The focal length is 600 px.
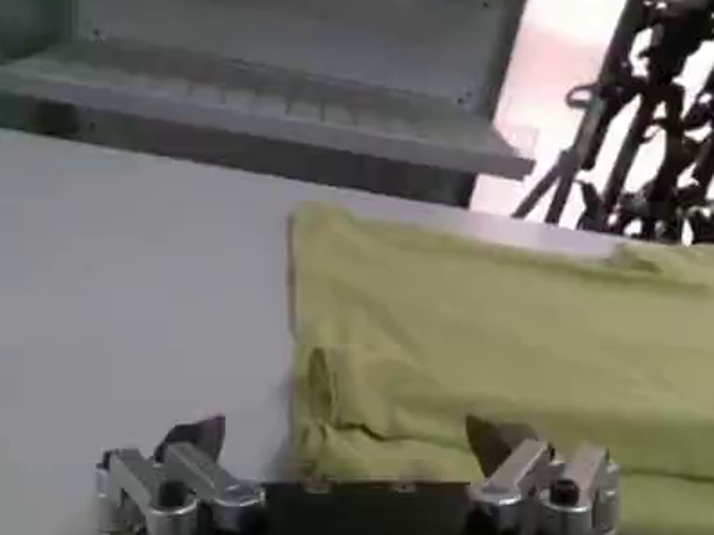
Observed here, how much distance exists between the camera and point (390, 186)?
4.493ft

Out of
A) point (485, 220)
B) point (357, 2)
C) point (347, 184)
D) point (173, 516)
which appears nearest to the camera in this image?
point (173, 516)

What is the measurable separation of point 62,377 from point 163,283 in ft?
0.307

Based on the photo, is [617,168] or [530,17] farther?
[530,17]

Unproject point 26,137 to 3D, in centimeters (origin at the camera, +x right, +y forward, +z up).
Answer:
(-28.2, 48.8, 11.1)

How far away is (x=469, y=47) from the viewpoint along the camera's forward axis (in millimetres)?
1291

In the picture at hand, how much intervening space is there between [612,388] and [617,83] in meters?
1.069

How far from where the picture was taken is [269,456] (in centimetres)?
23.5

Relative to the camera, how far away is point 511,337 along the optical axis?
0.361 meters

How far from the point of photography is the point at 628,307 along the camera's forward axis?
43.6 centimetres

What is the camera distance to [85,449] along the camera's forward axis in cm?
21.6

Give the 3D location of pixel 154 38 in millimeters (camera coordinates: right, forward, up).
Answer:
(-425, 1224, 478)

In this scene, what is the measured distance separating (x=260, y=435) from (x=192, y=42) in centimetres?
117.0

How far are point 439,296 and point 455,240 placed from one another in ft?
0.288

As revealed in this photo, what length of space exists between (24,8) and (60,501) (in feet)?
3.639

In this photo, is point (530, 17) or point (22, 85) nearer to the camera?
point (22, 85)

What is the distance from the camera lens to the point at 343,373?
29.1 centimetres

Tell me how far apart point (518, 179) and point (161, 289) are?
0.815 m

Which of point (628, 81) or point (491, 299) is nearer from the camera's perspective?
point (491, 299)

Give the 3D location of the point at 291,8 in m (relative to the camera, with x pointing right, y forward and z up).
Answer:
(-0.137, 1.222, 0.530)

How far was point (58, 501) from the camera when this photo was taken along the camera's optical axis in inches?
7.61

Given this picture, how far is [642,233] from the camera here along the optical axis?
3.832ft

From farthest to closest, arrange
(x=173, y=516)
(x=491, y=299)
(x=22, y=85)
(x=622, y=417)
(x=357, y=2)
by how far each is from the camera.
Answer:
(x=357, y=2) > (x=22, y=85) > (x=491, y=299) > (x=622, y=417) > (x=173, y=516)
